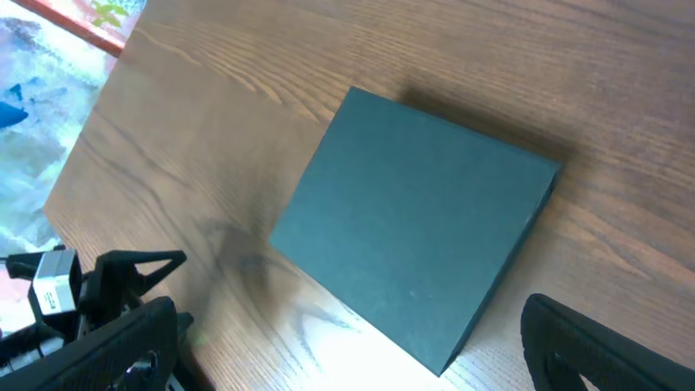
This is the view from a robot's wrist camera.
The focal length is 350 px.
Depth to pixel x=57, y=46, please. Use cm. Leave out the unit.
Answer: 71.7
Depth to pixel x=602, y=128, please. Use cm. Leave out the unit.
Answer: 31.6
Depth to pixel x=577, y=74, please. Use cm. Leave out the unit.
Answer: 33.4
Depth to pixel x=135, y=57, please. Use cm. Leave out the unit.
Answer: 73.7
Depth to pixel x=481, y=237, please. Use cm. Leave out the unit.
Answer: 26.6
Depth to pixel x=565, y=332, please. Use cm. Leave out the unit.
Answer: 7.6
